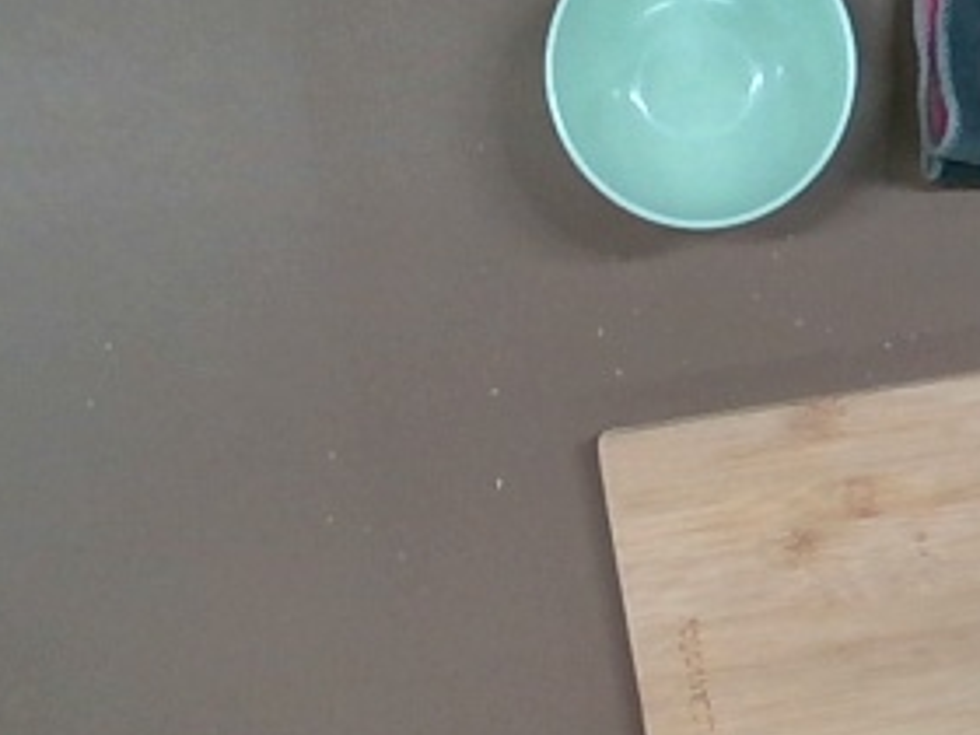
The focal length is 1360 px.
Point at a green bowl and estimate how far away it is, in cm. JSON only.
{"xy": [698, 43], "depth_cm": 55.4}
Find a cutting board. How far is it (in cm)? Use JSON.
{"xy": [901, 621], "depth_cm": 60.6}
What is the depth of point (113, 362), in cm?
59.0
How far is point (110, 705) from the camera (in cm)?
62.1
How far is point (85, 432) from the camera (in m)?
0.596
